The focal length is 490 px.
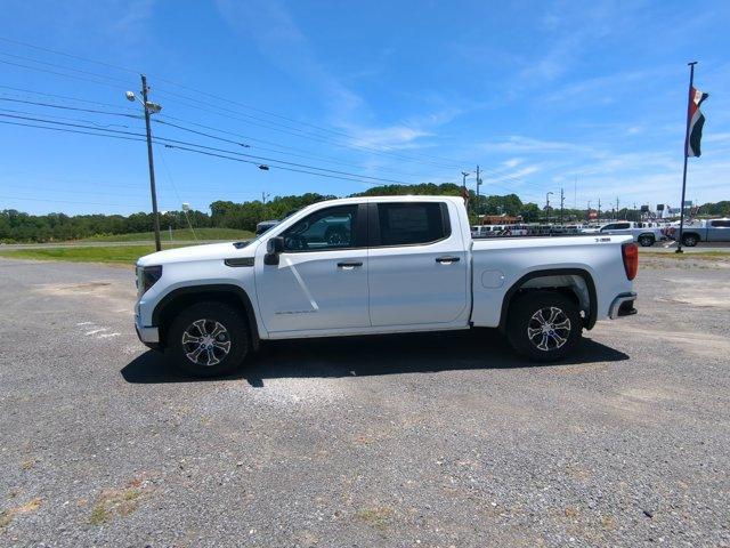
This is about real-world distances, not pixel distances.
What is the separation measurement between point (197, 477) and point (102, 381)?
2592 millimetres

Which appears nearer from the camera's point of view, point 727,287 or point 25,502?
point 25,502

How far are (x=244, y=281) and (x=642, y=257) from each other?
2161cm

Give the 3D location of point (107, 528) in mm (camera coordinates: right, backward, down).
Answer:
(-1406, -2688, 1387)

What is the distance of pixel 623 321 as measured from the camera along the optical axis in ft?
25.5

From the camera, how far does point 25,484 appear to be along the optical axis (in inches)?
123

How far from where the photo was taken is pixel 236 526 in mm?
2686

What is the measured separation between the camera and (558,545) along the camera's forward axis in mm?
2488

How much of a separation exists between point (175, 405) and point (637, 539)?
3653 mm

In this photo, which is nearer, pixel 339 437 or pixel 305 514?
pixel 305 514

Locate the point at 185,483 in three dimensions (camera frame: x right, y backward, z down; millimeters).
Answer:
(-1143, -3129, 1332)

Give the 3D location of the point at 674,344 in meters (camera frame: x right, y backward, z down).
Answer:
(3.95, -6.27, 0.89)

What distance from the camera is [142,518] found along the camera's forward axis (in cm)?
276

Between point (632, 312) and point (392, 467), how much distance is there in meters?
3.82

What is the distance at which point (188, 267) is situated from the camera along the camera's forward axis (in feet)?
16.8

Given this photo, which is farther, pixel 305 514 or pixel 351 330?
pixel 351 330

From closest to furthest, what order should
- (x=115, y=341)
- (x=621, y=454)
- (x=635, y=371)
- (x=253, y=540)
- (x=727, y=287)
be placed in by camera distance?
(x=253, y=540), (x=621, y=454), (x=635, y=371), (x=115, y=341), (x=727, y=287)

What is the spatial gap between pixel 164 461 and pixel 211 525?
88cm

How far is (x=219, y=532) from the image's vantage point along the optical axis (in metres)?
2.64

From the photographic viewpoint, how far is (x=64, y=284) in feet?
46.4

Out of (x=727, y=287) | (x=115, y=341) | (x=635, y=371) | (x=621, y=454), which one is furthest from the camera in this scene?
(x=727, y=287)

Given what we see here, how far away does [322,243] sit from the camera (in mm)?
5332

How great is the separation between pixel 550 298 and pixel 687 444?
7.32ft
